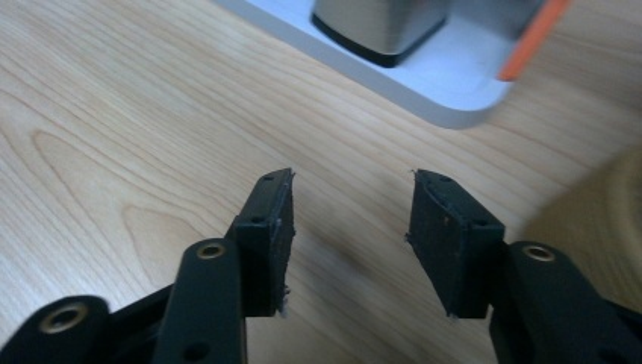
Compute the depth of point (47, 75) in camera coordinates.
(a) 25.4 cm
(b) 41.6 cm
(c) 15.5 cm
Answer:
c
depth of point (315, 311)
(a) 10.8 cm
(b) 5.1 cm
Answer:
a
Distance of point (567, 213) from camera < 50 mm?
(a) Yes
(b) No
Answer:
b
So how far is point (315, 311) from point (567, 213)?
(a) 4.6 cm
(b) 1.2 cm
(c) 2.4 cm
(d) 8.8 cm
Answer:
d
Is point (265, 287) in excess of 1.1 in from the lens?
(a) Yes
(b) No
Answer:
a
